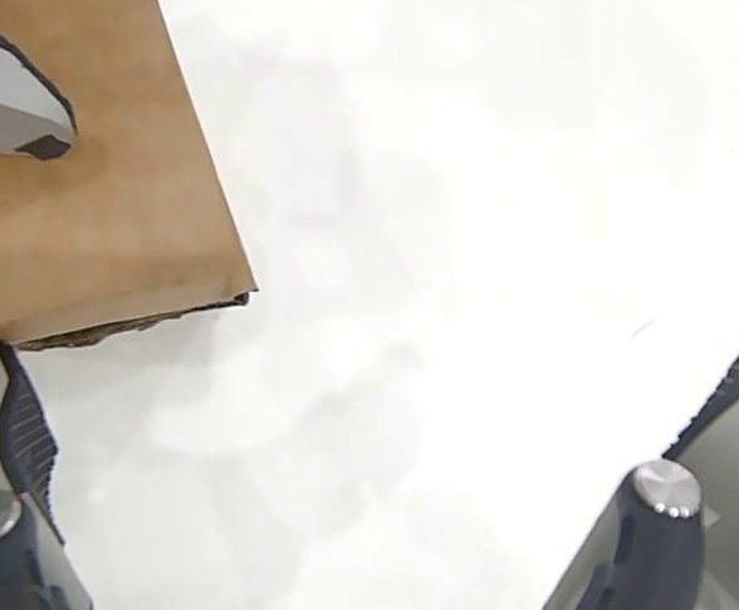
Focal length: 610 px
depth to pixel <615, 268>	27.7 cm
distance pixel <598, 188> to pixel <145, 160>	21.4 cm
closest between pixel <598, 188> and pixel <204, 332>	pixel <204, 332>
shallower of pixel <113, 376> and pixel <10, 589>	pixel <10, 589>
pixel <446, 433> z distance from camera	25.3 cm
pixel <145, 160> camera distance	11.2 cm
